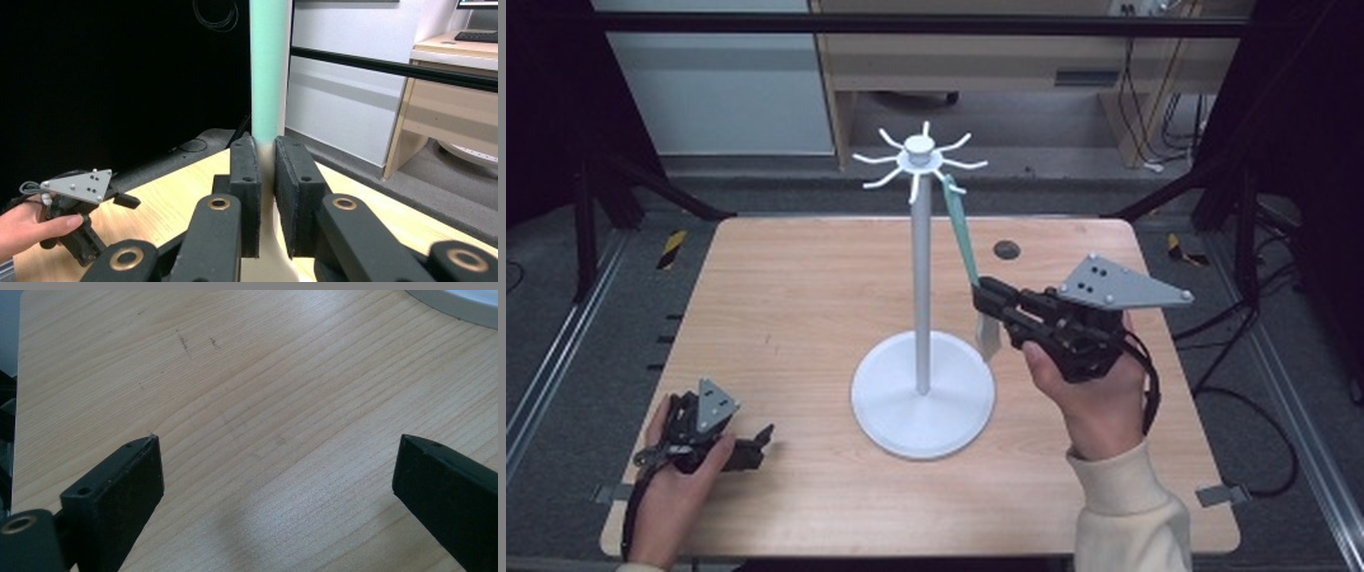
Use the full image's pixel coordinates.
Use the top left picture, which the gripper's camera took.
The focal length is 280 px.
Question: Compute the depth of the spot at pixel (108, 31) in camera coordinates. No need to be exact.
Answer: Approx. 1.2 metres.

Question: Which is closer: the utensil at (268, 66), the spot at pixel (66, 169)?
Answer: The utensil at (268, 66).

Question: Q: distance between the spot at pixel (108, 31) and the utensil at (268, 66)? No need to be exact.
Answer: Approx. 1.4 metres.

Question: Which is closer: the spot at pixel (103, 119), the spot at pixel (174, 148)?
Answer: The spot at pixel (103, 119).

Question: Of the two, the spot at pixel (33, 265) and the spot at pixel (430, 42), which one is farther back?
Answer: The spot at pixel (430, 42).

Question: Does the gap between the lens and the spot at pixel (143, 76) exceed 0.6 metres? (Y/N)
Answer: Y.

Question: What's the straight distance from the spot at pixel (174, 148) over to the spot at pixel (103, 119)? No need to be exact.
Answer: Approx. 0.6 metres.

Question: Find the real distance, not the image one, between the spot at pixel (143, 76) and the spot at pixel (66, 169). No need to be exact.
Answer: Approx. 0.6 metres.

